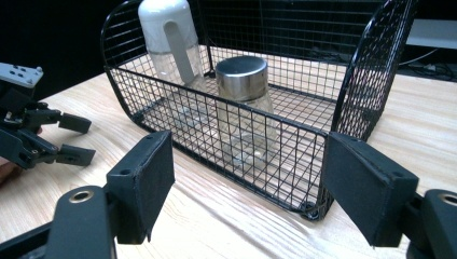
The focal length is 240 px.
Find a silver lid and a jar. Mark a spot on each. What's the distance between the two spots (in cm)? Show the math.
Silver lid: at (241, 72), depth ≈ 21.0 cm
Jar: at (241, 89), depth ≈ 21.4 cm
Offset in the image plane ≈ 1.4 cm
Depth offset = 21.4 - 21.0 = 0.4 cm
Total distance = √(offset in the image plane² + depth offset²) = √(1.4² + 0.4²) = 1.5 cm
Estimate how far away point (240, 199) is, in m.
0.24
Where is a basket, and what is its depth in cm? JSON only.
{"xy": [343, 103], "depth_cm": 14.0}
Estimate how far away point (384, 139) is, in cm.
28.2
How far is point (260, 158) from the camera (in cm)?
26.5
